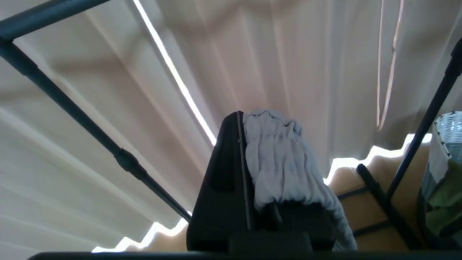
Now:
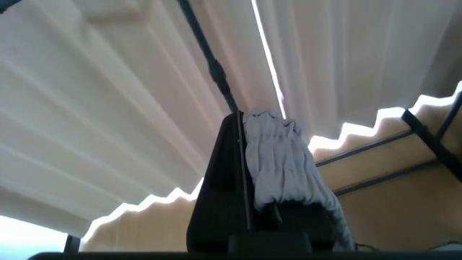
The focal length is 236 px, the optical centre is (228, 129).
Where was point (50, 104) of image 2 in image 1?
out of view
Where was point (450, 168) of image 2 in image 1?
[399, 231]
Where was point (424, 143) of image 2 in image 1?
[377, 201]
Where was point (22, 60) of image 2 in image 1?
out of view
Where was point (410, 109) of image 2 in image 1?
[363, 161]
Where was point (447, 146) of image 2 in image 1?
[396, 207]
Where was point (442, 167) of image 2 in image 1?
[393, 231]
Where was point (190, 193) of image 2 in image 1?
[140, 241]
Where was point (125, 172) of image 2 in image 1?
[61, 226]
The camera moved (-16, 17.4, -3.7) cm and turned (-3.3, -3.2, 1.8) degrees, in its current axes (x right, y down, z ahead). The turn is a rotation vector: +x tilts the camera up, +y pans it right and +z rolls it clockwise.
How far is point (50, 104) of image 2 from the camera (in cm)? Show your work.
In image 1: out of view, so can't triangulate
Depth by eye ≈ 73.2 cm
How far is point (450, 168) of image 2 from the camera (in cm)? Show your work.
In image 1: (399, 231)
Lens distortion: small
Without the rotation = (399, 231) rotated by (3.3, 3.2, -1.8) degrees = (419, 214)
Shift in y = 214 - 168 = 46 px
Pixels from centre = 214 - 129 = 85 px
Depth = (focal length · move down - pixels from centre · move ahead) / shift = (236 · 17.4 - 85 · (-3.7)) / 46 = (4106.4 - (-314.5)) / 46 = 4420.9 / 46 = 96.1 cm
